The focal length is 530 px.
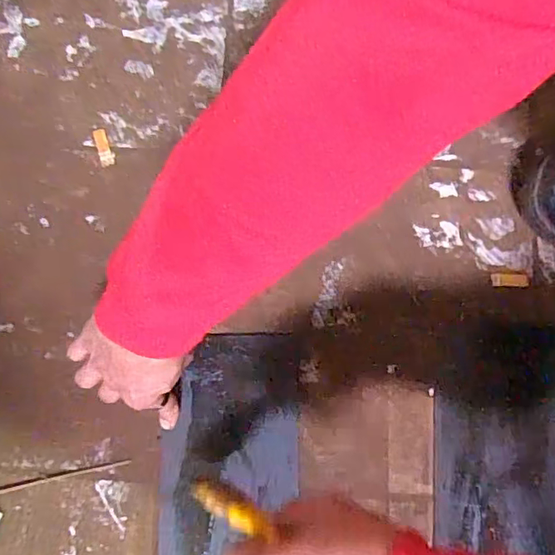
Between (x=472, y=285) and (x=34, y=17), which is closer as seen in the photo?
(x=472, y=285)

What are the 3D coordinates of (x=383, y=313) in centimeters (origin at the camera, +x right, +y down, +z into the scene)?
(9.7, 3.3, 48.3)

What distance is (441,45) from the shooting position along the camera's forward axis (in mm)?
206

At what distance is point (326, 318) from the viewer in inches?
19.01

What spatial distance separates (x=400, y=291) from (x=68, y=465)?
334mm

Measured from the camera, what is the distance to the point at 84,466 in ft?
1.514

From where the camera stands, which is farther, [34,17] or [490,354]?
[34,17]

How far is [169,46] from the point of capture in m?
0.532

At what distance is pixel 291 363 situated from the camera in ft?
1.563

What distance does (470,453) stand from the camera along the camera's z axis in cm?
45.4

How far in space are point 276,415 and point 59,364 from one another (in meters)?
0.203

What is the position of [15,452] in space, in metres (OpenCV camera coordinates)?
(-0.232, 0.155, 0.466)

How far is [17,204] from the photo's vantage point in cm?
50.5

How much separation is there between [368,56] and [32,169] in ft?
1.341

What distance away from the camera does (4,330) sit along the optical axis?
48.4cm

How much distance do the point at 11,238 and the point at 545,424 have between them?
517 millimetres

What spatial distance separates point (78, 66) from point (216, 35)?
14.2cm

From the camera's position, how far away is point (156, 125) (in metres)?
0.517

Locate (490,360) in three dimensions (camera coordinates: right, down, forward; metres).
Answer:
(0.192, 0.074, 0.474)

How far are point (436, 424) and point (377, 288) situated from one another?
0.427 ft
